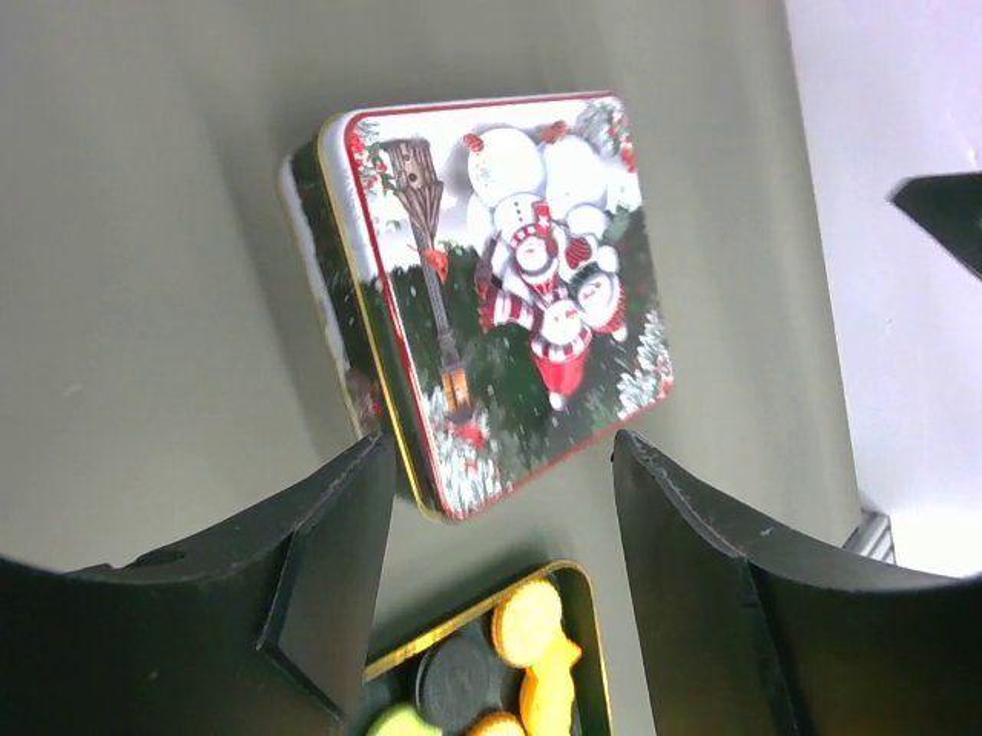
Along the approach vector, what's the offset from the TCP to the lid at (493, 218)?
about 13.1 cm

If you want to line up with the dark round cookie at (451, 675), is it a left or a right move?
left

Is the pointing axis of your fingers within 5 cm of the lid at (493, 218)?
yes

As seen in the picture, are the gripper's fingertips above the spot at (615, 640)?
yes

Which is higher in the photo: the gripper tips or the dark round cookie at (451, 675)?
the gripper tips

